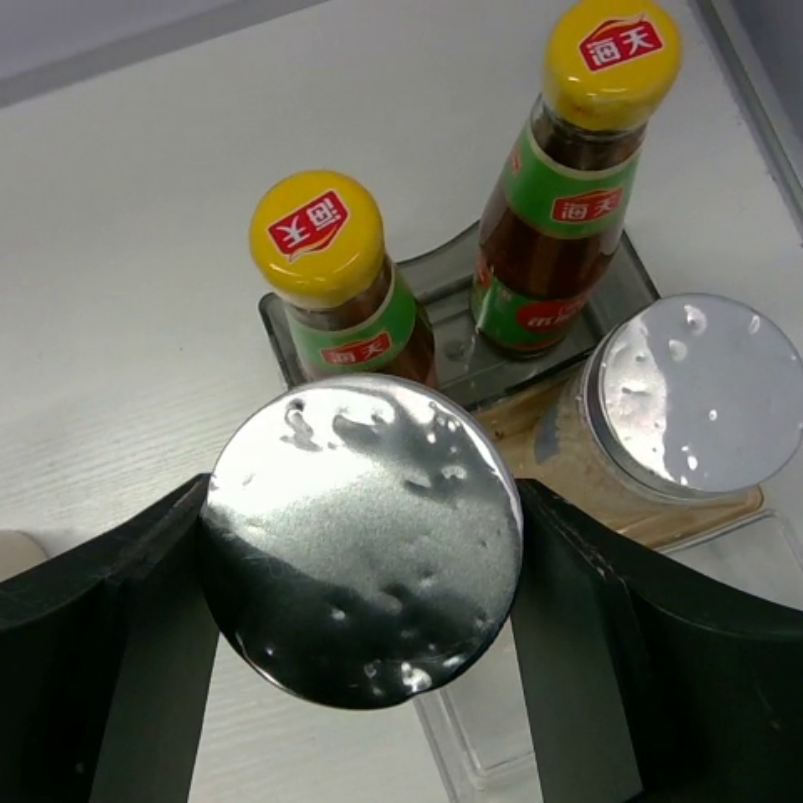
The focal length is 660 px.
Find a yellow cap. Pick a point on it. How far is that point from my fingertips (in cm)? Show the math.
Where the fingertips would meet: pixel (364, 491), depth ≈ 14.9 cm
Yellow cap: pixel (613, 57), depth ≈ 15.7 cm
Forward = object depth - fingertip depth = 15.7 - 14.9 = 0.8 cm
Right of the fingertips ≈ 6.0 cm
Down from the fingertips ≈ -10.3 cm
Total distance = sqrt(forward^2 + right^2 + down^2) = sqrt(0.8^2 + 6.0^2 + (-10.3)^2) = 11.9 cm
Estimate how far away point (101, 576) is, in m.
0.09
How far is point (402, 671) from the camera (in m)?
0.11
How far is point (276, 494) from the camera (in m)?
0.12
